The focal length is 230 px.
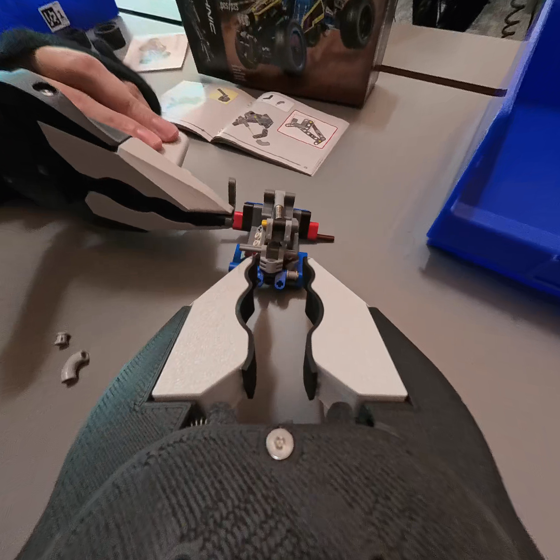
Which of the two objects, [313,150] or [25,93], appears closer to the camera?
[25,93]

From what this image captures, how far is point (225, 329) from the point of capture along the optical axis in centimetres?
8.2

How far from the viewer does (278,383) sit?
156mm

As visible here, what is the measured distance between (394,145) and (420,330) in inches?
8.30

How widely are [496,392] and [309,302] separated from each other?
0.467 feet

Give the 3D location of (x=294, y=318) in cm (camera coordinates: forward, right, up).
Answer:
(17.6, 1.1, -2.9)

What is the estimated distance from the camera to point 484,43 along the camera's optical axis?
363 mm

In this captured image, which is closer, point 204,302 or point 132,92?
point 204,302

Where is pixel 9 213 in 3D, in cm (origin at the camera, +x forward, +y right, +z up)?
(24.2, -27.9, 6.9)

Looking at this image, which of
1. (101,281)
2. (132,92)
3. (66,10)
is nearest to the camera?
(132,92)

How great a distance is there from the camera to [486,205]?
0.21m

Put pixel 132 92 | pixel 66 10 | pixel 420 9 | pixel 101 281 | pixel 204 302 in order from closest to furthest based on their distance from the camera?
1. pixel 204 302
2. pixel 132 92
3. pixel 101 281
4. pixel 66 10
5. pixel 420 9

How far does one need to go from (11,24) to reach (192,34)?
1.150ft

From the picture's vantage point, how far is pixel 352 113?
296mm

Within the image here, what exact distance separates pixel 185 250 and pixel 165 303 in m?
0.05

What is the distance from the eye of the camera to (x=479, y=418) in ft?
0.46

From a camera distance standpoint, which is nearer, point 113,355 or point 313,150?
point 113,355

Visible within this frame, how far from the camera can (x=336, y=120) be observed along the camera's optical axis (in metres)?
0.29

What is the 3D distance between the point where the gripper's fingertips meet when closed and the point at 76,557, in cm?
13.3

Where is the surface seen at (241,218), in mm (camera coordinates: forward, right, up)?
(198, -33, 52)

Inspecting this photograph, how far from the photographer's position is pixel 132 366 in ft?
0.23

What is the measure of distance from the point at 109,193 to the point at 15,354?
141mm

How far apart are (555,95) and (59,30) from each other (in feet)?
2.59

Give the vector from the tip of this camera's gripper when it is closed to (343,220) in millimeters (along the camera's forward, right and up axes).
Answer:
(65, 58, 41)

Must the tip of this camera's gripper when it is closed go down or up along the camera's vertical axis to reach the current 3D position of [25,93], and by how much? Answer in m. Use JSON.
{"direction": "up", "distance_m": 0.071}

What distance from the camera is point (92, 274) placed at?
0.667 feet

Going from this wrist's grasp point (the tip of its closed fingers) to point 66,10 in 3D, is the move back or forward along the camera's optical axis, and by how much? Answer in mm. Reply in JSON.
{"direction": "forward", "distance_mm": 284}
